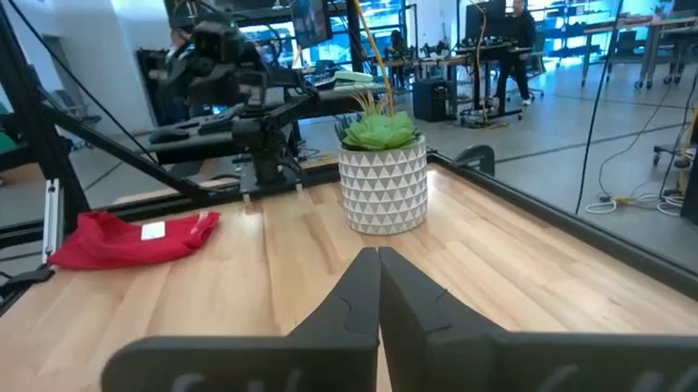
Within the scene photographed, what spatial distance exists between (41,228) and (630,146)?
4.07m

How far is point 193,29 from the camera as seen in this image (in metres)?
0.53

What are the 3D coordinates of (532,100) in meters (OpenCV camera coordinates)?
(2.786, -1.452, 5.247)

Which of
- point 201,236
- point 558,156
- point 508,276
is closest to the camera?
point 508,276

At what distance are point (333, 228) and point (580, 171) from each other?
2.94m

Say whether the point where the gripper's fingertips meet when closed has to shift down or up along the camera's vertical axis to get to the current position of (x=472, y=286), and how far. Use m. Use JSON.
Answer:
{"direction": "down", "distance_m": 0.080}

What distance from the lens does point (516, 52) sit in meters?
4.07

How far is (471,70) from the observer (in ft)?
14.27

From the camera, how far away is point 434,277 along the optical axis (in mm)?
416

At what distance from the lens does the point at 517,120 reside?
4534 mm

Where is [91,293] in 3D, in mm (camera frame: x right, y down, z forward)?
(-339, 127, 467)

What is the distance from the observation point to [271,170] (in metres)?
0.72

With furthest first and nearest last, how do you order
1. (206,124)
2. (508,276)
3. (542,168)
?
1. (542,168)
2. (206,124)
3. (508,276)

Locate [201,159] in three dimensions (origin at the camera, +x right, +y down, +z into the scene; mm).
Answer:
(-434, -115, 1060)

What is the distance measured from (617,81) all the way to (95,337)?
685.2 centimetres

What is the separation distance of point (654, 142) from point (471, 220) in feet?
12.30

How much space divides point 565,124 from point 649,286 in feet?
14.45

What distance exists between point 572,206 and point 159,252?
2498 mm

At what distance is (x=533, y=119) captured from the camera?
4.42 meters

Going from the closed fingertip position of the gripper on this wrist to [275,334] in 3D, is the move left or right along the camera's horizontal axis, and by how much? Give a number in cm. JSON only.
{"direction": "left", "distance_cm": 8.2}

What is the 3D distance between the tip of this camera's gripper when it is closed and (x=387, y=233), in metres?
0.41

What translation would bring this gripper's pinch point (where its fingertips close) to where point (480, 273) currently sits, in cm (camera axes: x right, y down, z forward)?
(14.6, 7.0, 30.1)

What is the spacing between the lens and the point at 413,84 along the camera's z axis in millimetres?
4754

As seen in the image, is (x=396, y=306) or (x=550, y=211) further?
(x=550, y=211)

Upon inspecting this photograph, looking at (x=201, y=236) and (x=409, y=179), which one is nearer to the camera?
(x=409, y=179)

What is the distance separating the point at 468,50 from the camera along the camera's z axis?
393.9 centimetres
